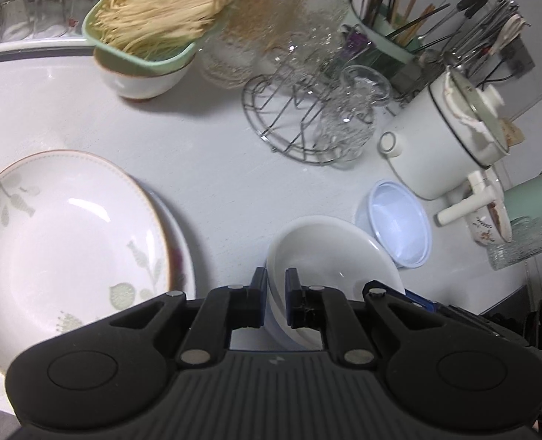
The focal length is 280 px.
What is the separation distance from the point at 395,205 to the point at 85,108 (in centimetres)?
41.7

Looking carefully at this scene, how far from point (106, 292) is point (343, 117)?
0.288m

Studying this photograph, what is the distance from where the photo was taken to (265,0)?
0.245 meters

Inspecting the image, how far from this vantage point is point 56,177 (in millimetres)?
178

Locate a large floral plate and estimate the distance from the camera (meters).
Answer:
(67, 244), 0.189 meters

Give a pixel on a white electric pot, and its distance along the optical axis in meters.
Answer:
[445,137], 0.323 meters

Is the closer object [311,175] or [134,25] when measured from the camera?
[134,25]

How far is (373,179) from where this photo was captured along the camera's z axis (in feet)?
1.284

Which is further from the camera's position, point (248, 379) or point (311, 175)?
point (311, 175)

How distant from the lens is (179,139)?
11.11 inches

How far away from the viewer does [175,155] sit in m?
0.273

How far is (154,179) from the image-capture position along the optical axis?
0.255 meters

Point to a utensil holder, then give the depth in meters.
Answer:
[386, 26], 0.343 meters

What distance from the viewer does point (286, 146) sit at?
34.1cm

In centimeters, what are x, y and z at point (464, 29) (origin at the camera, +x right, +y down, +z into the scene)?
(37.9, -37.0, 34.6)

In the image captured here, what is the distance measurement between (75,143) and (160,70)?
0.118 metres

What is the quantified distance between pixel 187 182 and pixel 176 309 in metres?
0.201

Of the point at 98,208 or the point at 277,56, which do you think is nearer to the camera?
the point at 98,208

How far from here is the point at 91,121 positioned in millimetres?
244

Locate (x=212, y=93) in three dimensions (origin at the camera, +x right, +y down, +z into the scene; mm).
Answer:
(-76, -163, 327)

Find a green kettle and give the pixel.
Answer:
(534, 203)
